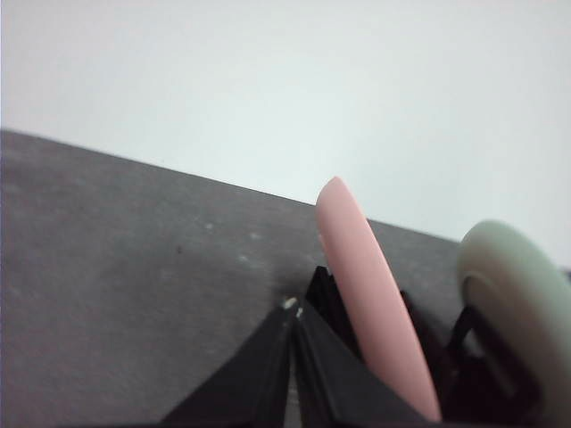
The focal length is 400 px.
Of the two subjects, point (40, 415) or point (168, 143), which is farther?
point (168, 143)

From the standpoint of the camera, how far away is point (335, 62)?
26.69 inches

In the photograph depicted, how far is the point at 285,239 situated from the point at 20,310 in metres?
0.340

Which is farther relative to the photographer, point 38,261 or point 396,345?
point 38,261

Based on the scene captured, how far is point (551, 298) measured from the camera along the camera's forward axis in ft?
0.882

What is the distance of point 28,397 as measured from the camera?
0.252 metres

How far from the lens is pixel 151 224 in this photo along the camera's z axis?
509 millimetres

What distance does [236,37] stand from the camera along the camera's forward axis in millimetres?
646

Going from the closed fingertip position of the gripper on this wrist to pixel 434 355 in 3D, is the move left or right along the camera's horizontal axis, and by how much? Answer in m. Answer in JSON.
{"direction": "right", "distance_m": 0.109}

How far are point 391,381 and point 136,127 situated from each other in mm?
601

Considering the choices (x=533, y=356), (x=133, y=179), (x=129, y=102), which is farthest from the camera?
(x=129, y=102)

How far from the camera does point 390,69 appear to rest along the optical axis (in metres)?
0.692

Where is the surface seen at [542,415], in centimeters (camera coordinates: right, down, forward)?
(18.7, 15.0, 30.2)

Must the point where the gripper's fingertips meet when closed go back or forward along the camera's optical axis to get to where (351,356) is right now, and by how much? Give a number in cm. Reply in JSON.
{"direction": "back", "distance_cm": 3.5}

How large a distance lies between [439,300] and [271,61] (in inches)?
17.79

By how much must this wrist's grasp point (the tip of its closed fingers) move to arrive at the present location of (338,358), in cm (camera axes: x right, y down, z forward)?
(0.9, 0.1, -3.7)

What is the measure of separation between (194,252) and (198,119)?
298 mm

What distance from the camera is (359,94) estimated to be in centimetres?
70.3

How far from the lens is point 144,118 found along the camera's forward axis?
0.677m

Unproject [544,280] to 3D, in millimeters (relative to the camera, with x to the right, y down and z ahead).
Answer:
(170, 45, 274)

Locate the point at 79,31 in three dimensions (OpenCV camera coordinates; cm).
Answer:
(-32.3, -27.8, 61.8)

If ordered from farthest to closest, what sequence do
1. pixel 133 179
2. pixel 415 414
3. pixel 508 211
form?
pixel 508 211 > pixel 133 179 > pixel 415 414

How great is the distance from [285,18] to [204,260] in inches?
16.33

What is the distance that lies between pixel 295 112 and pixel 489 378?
1.635ft

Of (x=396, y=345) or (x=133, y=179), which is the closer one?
(x=396, y=345)

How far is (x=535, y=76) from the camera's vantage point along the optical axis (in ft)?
2.377

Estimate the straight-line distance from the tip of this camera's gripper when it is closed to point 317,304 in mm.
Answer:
227
